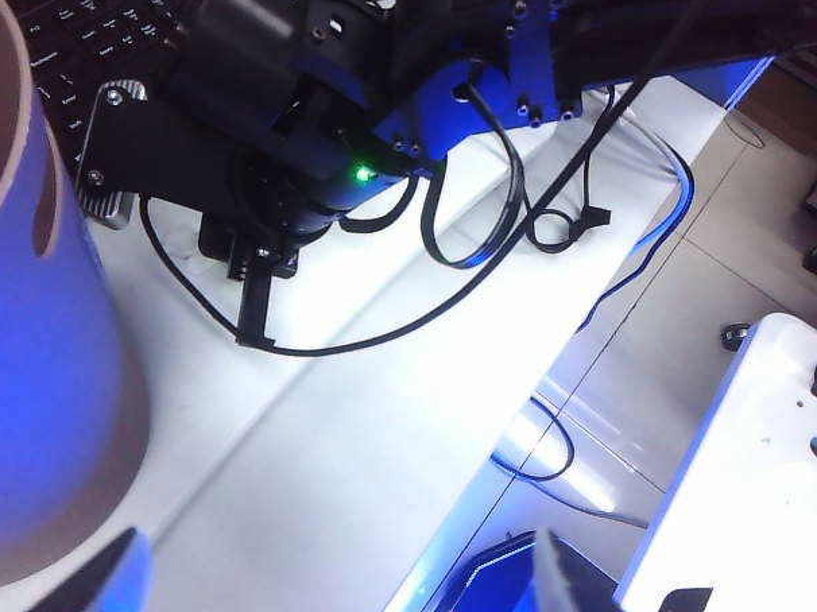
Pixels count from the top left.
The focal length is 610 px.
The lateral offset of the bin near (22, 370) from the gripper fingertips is 10 centimetres left.
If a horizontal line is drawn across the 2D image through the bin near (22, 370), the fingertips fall below it.
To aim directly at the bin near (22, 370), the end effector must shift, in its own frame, down.
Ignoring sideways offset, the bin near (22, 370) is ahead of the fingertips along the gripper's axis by 8 centimetres.
